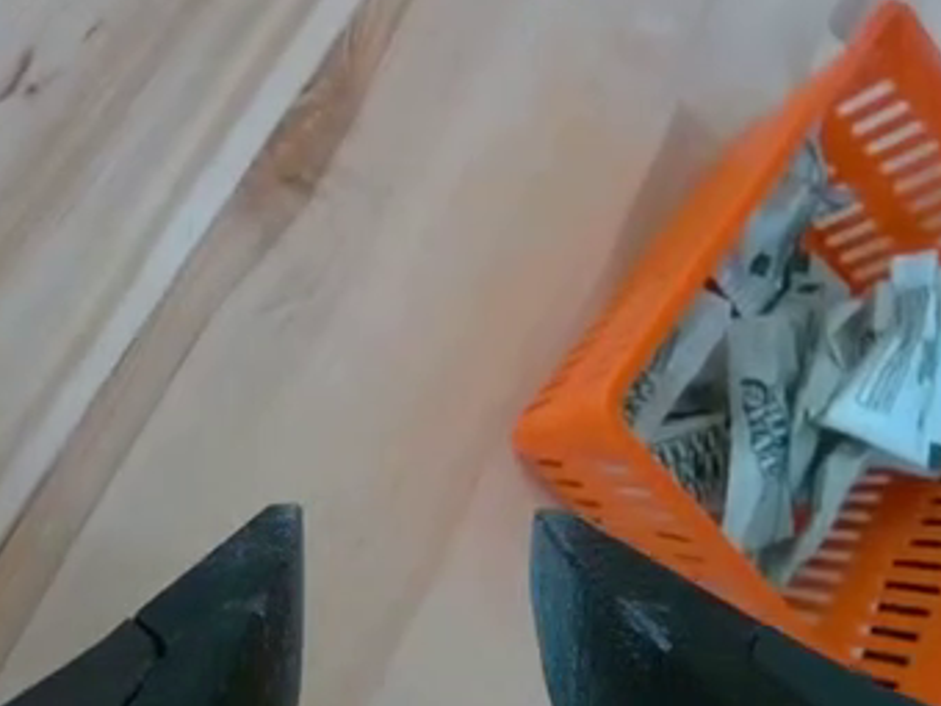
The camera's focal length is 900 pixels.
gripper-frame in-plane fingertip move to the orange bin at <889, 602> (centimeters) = right: 13.0, down: 7.2
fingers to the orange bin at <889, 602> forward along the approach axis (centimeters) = 10.2
